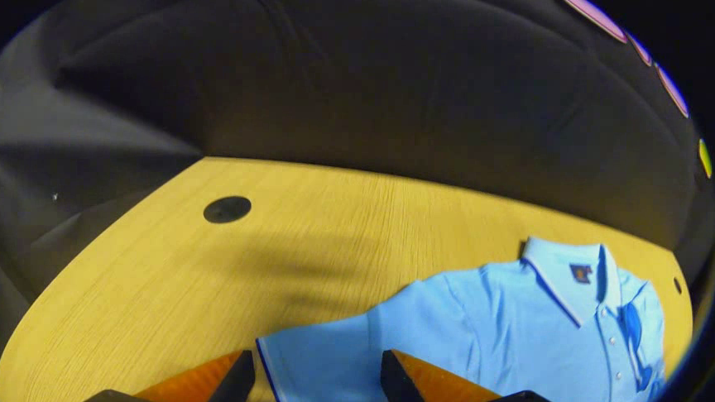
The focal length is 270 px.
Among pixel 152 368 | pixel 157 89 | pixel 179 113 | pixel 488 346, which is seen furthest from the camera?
pixel 179 113

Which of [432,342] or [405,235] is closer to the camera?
[432,342]

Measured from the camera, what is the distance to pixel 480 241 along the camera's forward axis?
227 millimetres

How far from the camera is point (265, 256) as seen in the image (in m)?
0.19

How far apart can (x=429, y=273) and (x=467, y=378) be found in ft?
0.31

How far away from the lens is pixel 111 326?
10.5cm

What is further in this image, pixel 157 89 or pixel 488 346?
pixel 157 89

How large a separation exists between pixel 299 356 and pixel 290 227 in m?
0.12

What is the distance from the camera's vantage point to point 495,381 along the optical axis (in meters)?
0.11

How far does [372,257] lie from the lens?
199 millimetres

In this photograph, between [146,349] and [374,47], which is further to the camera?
[374,47]

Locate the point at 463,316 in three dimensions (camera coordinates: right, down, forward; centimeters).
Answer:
(7.5, 8.5, 15.6)

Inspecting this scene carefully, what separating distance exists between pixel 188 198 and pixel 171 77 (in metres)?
0.17

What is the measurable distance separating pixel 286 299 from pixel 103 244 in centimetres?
21.6

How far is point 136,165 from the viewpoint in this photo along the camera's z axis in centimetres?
29.8

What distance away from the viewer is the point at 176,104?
26.1 cm

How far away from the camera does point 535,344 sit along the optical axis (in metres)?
0.13

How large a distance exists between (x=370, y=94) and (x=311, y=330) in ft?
0.76

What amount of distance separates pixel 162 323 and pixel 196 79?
27.9 cm

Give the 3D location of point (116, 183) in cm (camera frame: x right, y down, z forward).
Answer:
(-36.7, -5.1, 28.7)

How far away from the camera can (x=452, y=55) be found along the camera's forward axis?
0.19 metres

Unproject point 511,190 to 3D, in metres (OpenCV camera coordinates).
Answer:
(0.193, -0.022, 0.295)

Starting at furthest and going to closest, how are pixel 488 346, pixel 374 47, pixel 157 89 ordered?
1. pixel 157 89
2. pixel 374 47
3. pixel 488 346
